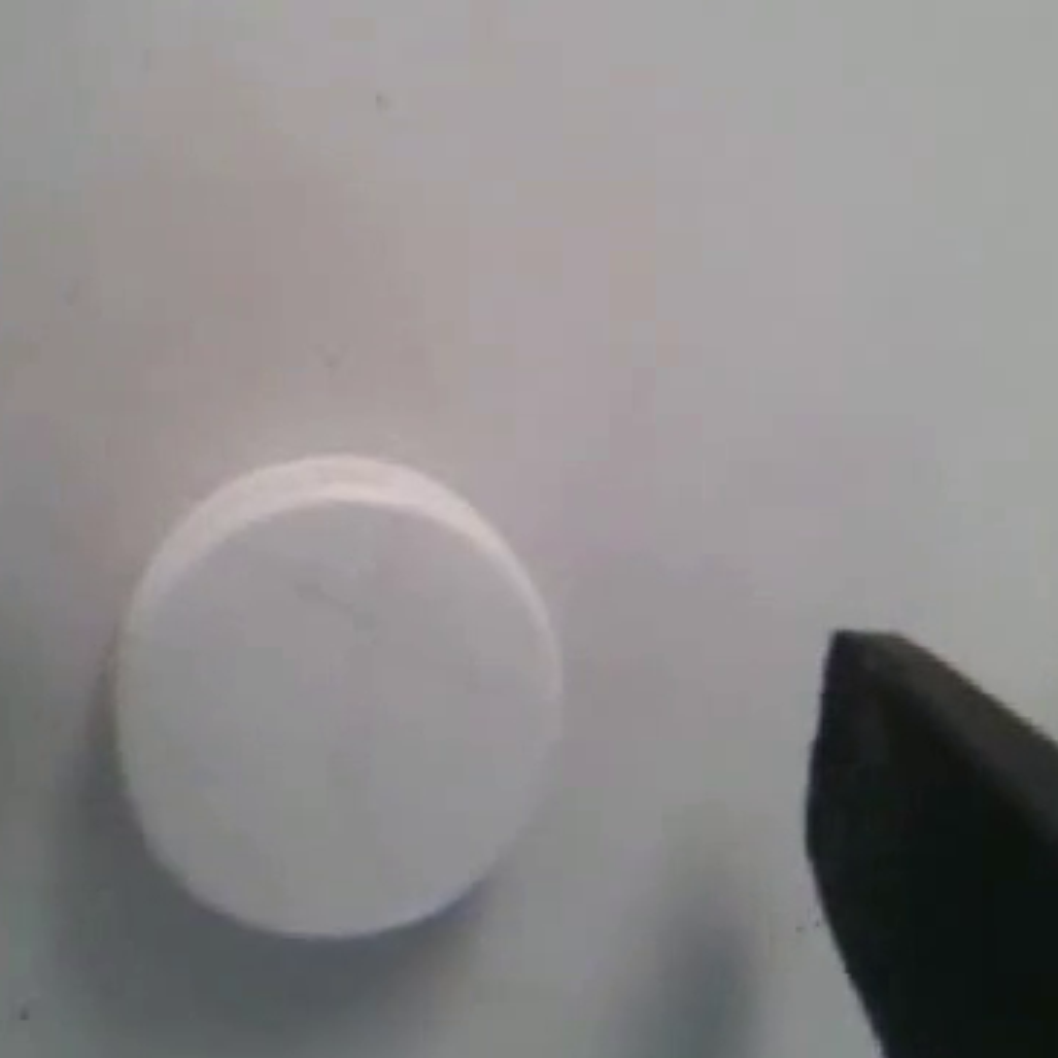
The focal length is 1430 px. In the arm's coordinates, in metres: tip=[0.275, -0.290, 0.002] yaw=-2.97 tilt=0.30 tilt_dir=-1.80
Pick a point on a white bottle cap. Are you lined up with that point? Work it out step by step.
White bottle cap: pixel (339, 703)
Spot straight below the gripper: (384, 715)
Offset right in the image ≈ -0.004 m
Offset up in the image ≈ 0.002 m
Image right, in the arm's axes = (cos(yaw), sin(yaw)) = (cos(-2.97), sin(-2.97)) = (-0.985, -0.171)
Image up, in the arm's axes = (-sin(yaw), cos(yaw)) = (0.171, -0.985)
Move = offset right × image right + offset up × image up = -0.004 × (-0.985, -0.171) + 0.002 × (0.171, -0.985) = (0.004, -0.001) m
Target = tip + move = (0.275, -0.290) + (0.004, -0.001) = (0.279, -0.291) m
Distance to move = √(0.004² + (-0.001)²) = 0.004 m
Lined up (within 0.02 m)? 0.004 < 0.02, so yes
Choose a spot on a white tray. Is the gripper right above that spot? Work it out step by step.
White tray: pixel (322, 65)
Spot straight below the gripper: (384, 715)
Offset right in the image ≈ -0.004 m
Offset up in the image ≈ 0.057 m
Image right, in the arm's axes = (cos(yaw), sin(yaw)) = (cos(-2.97), sin(-2.97)) = (-0.985, -0.171)
Image up, in the arm's axes = (-sin(yaw), cos(yaw)) = (0.171, -0.985)
Move = offset right × image right + offset up × image up = -0.004 × (-0.985, -0.171) + 0.057 × (0.171, -0.985) = (0.014, -0.055) m
Target = tip + move = (0.275, -0.290) + (0.014, -0.055) = (0.289, -0.345) m
Distance to move = √(0.014² + (-0.055)²) = 0.057 m
Lined up (within 0.02 m)? 0.057 ≥ 0.02, so no
